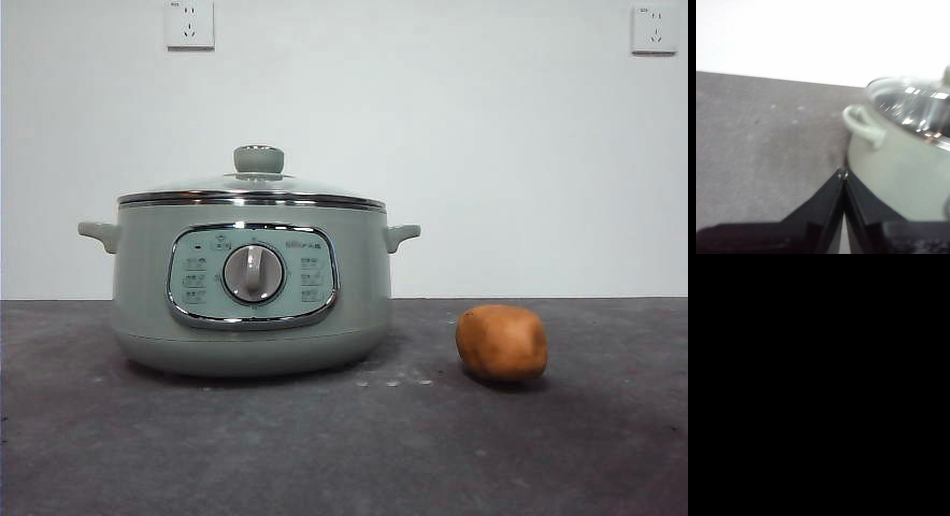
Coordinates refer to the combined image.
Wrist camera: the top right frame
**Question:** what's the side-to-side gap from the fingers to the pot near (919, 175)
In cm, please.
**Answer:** right by 8 centimetres

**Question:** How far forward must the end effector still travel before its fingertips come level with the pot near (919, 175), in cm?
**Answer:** 12 centimetres

